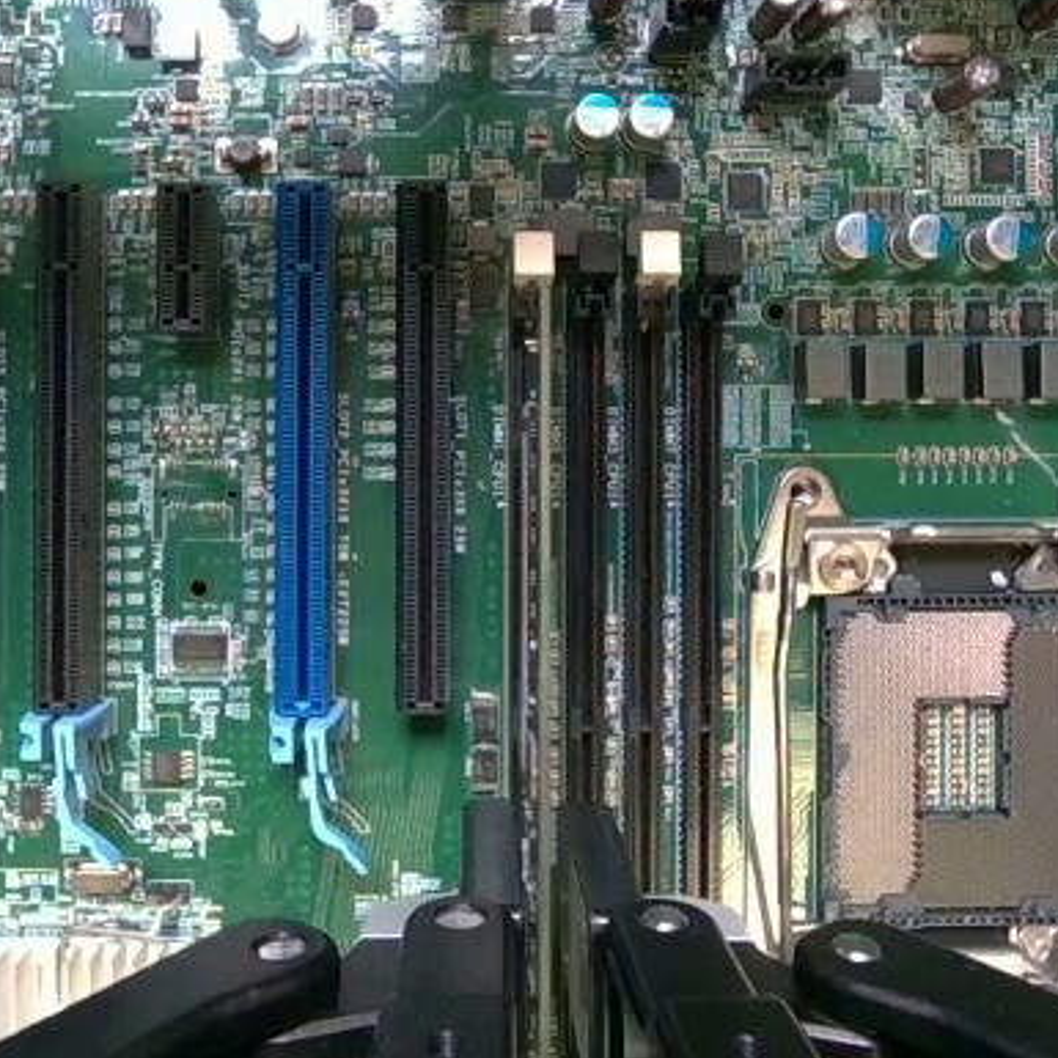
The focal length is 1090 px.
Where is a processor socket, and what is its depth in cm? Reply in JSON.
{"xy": [952, 751], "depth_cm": 19.2}
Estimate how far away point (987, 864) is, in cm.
19.1
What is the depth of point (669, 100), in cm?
19.4
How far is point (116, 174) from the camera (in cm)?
19.2
